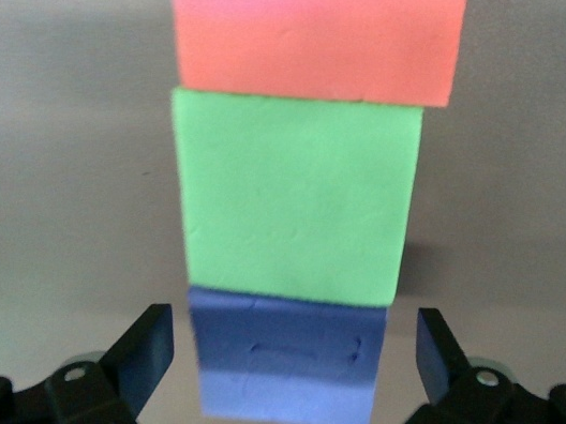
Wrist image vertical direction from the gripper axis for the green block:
Up
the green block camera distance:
0.105m
